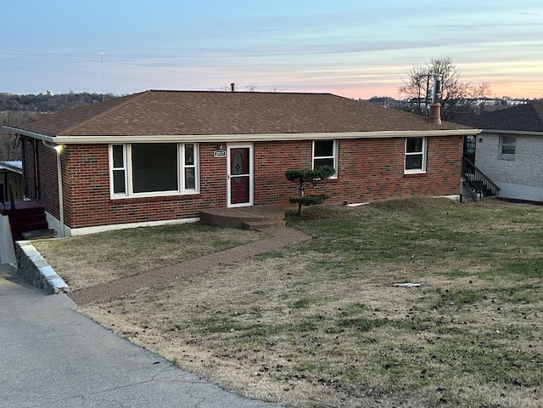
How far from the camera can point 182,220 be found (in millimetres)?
15773

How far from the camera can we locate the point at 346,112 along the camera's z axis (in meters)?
20.5

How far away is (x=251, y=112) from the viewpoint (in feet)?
61.2

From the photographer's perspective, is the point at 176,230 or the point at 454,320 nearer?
the point at 454,320

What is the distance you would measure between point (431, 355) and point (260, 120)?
12851 mm

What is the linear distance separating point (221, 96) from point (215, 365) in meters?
15.1

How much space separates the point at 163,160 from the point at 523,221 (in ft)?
34.4

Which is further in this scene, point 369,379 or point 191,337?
point 191,337

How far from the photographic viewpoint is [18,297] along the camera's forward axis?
1029 centimetres

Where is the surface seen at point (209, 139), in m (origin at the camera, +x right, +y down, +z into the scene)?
(-1.70, -1.77, 15.64)

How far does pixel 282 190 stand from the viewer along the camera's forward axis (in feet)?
56.6

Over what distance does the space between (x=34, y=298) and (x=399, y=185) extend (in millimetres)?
12894

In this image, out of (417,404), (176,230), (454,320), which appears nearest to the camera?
(417,404)

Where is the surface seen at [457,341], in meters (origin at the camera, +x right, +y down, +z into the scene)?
(2.06, 1.52, 6.25)

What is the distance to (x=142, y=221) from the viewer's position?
15156 millimetres

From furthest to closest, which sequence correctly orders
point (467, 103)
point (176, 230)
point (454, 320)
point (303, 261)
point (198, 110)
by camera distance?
point (467, 103) > point (198, 110) > point (176, 230) > point (303, 261) > point (454, 320)

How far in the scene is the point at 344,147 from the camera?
59.1ft

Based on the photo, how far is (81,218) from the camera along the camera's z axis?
47.0 feet

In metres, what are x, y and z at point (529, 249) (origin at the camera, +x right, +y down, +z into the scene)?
(5.45, 0.96, 11.94)

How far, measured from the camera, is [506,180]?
80.3 feet

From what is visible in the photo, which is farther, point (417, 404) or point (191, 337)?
point (191, 337)

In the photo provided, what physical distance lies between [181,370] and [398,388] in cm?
227

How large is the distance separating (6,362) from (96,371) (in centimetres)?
122
